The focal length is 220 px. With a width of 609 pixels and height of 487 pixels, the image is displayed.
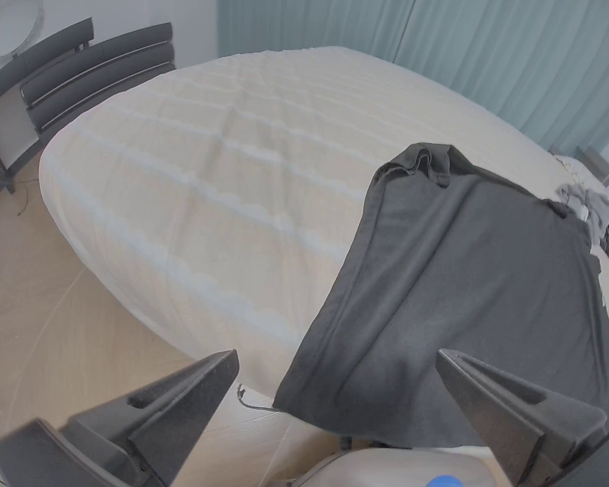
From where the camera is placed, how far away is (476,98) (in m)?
0.974

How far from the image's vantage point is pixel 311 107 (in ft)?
1.067

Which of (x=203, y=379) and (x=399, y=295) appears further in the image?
(x=399, y=295)

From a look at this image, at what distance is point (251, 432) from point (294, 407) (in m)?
0.423

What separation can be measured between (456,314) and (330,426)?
0.130 m

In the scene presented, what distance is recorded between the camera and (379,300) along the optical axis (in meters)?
0.149

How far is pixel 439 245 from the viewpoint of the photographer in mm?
182

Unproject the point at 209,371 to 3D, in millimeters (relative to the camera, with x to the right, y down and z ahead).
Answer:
(-38, 48, 73)

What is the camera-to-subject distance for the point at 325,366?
0.124 metres

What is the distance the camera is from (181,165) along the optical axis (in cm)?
21.4

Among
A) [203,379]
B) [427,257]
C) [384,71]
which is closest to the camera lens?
[203,379]

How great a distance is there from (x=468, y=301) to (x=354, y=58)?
108.7 cm

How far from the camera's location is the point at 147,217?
0.175 meters

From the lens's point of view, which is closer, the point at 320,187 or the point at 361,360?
the point at 361,360

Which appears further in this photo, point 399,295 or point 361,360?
point 399,295

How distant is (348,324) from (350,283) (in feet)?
0.101

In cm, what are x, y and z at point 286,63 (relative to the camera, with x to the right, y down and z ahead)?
(-6.9, -52.1, 51.9)

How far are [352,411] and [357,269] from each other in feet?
0.338

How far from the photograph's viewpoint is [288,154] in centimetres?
24.1

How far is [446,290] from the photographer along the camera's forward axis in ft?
0.509

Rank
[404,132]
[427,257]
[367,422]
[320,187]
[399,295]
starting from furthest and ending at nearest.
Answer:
[404,132], [320,187], [427,257], [399,295], [367,422]

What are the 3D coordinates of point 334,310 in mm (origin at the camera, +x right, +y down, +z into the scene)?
(20, 47, 144)

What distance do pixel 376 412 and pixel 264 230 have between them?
16.0cm
